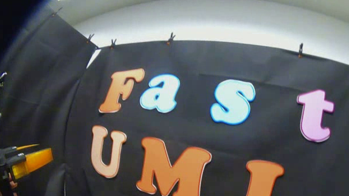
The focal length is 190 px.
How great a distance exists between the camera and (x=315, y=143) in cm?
49.8

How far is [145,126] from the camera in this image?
0.792 metres

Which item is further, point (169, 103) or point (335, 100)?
point (169, 103)

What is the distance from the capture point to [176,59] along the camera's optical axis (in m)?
0.897

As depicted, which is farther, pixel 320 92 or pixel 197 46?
pixel 197 46

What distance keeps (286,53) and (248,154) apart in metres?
0.525

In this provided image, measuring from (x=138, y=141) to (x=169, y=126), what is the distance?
0.500 ft

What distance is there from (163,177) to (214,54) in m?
0.615

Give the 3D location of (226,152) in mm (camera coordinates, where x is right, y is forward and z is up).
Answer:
(173, 602, -208)

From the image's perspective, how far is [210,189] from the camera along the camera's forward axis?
0.572 m

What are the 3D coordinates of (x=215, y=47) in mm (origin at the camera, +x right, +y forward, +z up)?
(166, 858, 273)

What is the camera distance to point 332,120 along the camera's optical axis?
50.9cm

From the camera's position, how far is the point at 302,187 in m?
0.448

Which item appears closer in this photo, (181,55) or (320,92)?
(320,92)

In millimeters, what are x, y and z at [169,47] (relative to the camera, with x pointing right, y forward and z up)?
(-44, 964, 300)

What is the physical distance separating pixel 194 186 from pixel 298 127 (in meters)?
0.443

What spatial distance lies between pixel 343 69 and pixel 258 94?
418mm

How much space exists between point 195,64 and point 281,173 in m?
0.614

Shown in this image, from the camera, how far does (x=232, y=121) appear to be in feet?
2.112

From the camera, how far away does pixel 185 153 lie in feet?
2.156

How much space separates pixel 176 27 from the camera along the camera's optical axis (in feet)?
4.267
